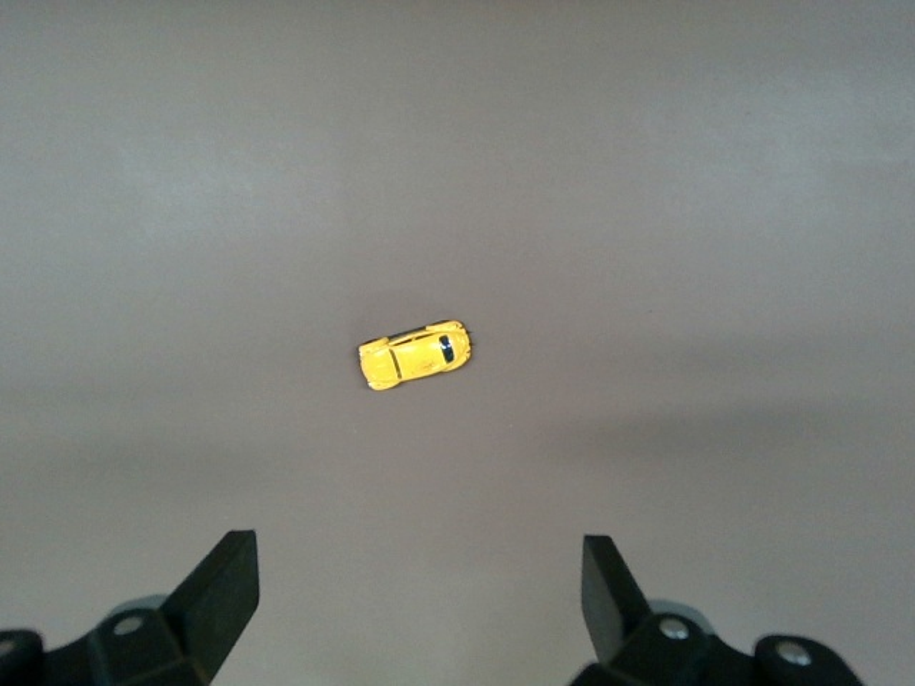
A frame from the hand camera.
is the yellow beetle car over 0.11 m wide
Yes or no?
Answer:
no
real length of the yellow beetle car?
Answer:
0.105 m
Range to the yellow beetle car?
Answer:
0.506 m
